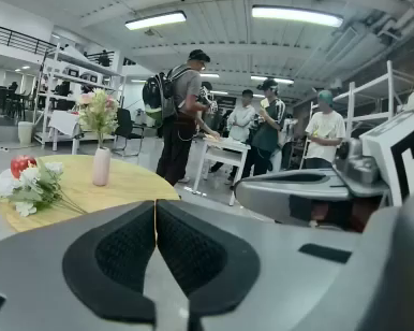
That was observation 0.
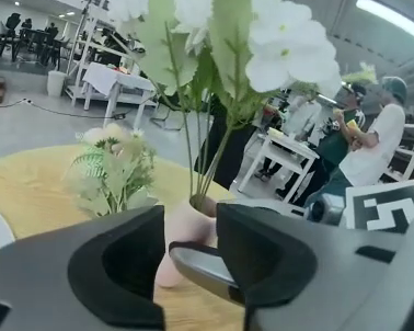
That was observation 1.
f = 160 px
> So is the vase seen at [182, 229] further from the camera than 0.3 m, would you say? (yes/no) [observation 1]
No
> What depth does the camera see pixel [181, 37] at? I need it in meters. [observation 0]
Approximately 3.00 m.
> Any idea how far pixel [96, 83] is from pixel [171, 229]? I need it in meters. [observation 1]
2.18 m or so.
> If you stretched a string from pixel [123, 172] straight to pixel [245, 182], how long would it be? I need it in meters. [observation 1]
1.82 m or so.
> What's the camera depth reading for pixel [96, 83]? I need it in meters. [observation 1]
The camera is 1.57 m from pixel [96, 83].
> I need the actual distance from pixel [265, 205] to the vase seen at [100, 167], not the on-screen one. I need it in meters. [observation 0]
That's roughly 0.48 m.
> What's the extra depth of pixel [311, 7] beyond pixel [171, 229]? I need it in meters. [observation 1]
Looks like 1.53 m.
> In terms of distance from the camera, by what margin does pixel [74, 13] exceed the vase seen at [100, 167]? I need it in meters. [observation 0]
Pixel [74, 13] sits 1.11 m further back.
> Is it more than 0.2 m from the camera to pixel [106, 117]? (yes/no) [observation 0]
Yes
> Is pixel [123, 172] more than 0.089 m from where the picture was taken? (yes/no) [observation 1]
Yes
